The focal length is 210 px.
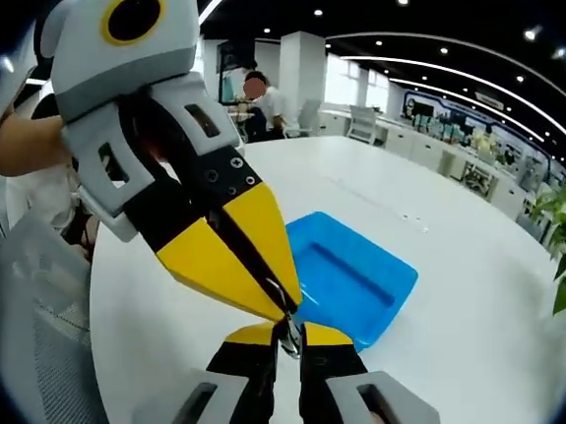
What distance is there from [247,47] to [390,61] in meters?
4.45

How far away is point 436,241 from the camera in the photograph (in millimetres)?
331

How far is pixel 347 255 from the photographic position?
27.0 cm

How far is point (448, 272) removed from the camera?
0.26 m

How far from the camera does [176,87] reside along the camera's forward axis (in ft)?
0.27

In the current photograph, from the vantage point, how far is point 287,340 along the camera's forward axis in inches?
3.34

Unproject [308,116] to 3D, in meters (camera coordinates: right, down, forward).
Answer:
(0.279, -1.066, 2.133)

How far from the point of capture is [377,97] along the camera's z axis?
480.0cm

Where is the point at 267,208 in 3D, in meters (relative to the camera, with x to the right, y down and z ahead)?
(-0.006, -0.001, 0.076)

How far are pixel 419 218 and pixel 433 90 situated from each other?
6.28m

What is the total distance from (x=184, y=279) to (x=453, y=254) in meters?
0.43

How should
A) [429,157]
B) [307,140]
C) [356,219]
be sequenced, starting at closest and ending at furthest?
[356,219]
[307,140]
[429,157]

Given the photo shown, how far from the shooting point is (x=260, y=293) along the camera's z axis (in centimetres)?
6.7

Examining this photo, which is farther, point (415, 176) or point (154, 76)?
point (415, 176)

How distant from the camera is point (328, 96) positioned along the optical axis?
173.87 inches

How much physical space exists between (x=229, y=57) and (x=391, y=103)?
5.19m

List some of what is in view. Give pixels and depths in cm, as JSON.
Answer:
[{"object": "blue container", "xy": [355, 275], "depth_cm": 25.8}]

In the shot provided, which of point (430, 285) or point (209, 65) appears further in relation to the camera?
point (209, 65)
